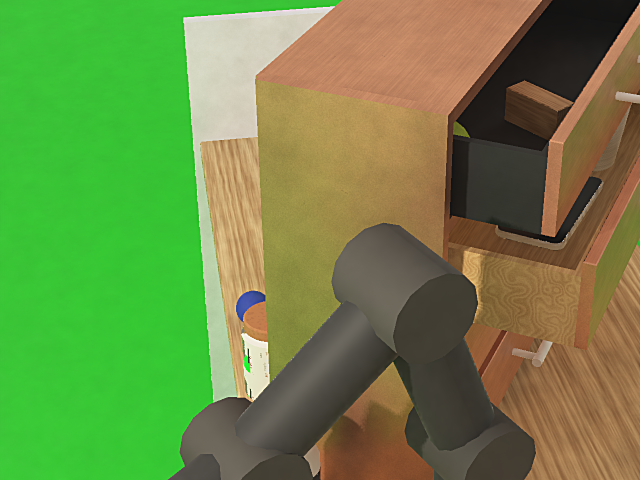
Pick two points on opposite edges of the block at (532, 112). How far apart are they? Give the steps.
Actual size ≈ 4.1 cm
Opposite edges: (525, 129), (542, 89)
Apparent size = √((542 − 525)² + (129 − 89)²) = 43 px
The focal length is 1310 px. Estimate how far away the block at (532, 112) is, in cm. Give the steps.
Depth = focal length × actual size ÷ apparent size = 1310 × 4.1 ÷ 43 = 124.9 cm
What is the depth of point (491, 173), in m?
1.114
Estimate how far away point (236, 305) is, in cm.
158.9
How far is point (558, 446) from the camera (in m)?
1.405
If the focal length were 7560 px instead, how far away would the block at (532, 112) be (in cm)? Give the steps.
Depth = focal length × actual size ÷ apparent size = 7560 × 4.1 ÷ 43 = 720.8 cm
